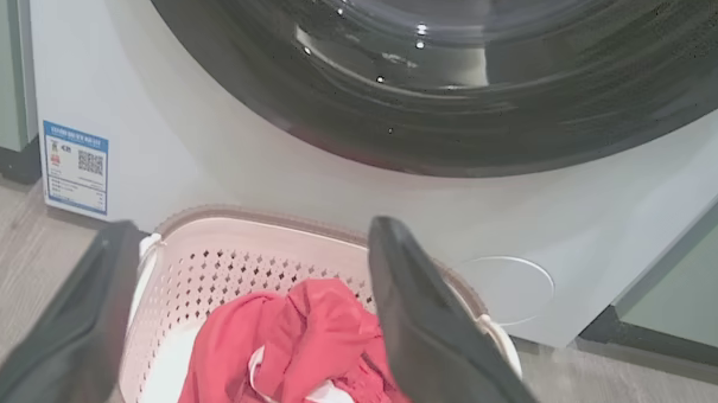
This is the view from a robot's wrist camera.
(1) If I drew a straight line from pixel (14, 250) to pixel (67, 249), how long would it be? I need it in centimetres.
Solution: About 5.7 cm apart.
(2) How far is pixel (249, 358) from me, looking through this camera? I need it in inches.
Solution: It's 20.1 in away.
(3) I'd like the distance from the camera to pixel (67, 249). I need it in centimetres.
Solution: The depth is 61.9 cm.
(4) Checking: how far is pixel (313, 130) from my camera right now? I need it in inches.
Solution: Estimated at 18.5 in.
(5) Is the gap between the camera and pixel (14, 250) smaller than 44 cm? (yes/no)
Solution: No.
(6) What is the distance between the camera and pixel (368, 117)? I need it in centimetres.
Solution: Roughly 46.2 cm from the viewpoint.
